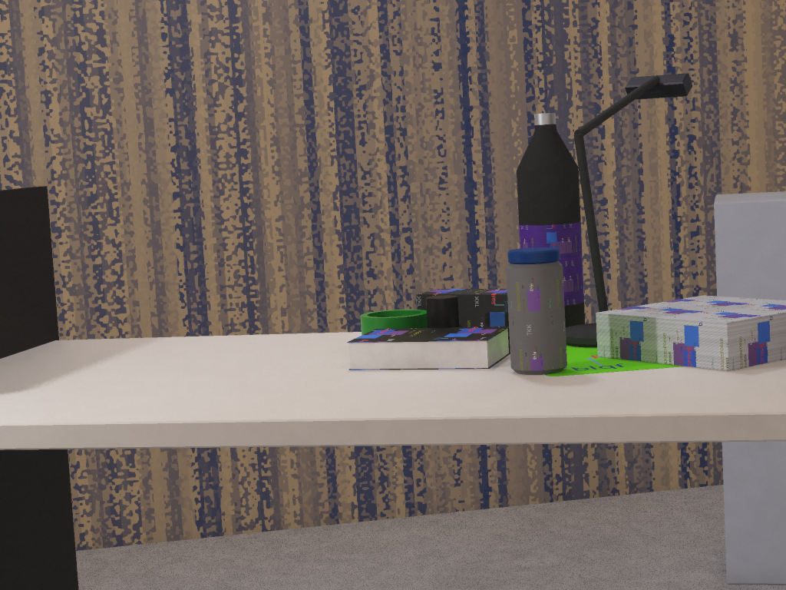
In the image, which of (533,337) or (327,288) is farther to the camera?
(327,288)

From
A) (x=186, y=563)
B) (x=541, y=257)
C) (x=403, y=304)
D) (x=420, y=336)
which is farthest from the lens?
(x=403, y=304)

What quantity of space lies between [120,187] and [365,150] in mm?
693

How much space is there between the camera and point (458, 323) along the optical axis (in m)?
2.073

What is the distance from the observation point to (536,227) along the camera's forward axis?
218.0 cm

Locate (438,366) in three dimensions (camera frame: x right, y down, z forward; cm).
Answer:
(5.7, 8.9, 193.3)

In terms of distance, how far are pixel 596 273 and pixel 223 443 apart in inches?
24.94

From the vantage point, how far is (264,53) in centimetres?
430.3

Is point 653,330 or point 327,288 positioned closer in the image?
point 653,330

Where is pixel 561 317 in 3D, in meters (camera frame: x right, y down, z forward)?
(0.200, 0.027, 1.844)

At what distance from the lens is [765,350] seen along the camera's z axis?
1831mm

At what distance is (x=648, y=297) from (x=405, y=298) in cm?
73.4

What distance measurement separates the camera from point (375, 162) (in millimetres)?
4391

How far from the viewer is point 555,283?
1.834 meters

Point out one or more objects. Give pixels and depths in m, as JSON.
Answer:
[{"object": "book", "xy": [430, 348], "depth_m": 1.934}, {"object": "jar", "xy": [536, 311], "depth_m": 1.829}]

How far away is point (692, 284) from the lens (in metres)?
4.606

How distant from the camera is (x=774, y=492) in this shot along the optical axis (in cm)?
363.3

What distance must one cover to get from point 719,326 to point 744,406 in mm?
232
